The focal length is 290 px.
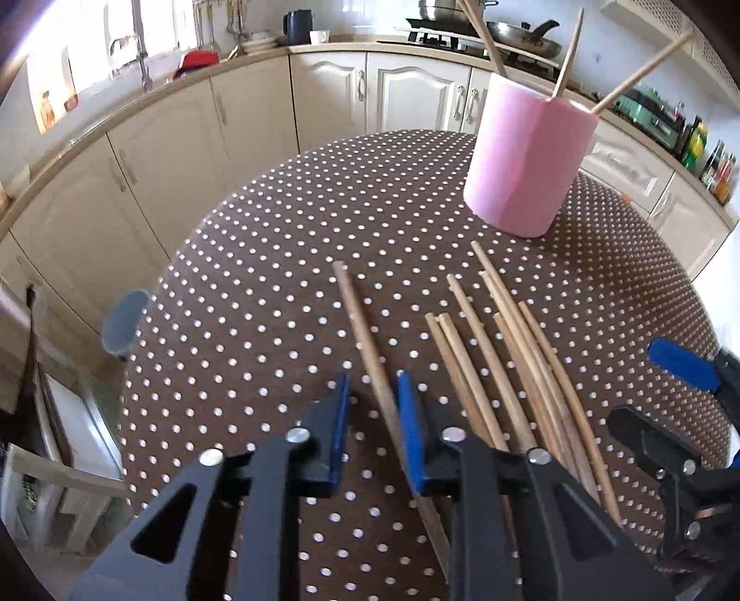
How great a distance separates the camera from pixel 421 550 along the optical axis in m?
0.097

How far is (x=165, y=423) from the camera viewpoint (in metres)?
0.122

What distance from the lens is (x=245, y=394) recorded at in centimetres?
13.7

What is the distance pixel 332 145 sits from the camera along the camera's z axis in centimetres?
28.7

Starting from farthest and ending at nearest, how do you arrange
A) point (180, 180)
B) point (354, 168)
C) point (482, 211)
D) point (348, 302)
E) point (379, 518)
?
point (180, 180), point (354, 168), point (482, 211), point (348, 302), point (379, 518)

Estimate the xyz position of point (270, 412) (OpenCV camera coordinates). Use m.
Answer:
(-0.053, 0.052, 0.133)

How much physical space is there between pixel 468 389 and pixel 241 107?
1.352 metres

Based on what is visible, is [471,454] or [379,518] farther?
[379,518]

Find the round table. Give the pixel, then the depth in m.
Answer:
(277, 241), 0.198 m

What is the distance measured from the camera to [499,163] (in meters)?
0.170

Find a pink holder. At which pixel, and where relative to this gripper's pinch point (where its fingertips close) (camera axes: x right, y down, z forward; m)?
(527, 156), offset (0.103, -0.138, 0.020)

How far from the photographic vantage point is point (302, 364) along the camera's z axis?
0.149 metres

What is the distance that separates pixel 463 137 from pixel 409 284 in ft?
0.901

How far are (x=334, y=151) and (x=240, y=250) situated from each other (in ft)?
0.537

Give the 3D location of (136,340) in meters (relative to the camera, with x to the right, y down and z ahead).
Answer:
(-0.167, 0.021, 0.149)

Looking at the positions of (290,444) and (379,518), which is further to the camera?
(379,518)

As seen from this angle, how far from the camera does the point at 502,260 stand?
7.61 inches

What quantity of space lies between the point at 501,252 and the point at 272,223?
0.587 feet

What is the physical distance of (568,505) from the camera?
49 millimetres
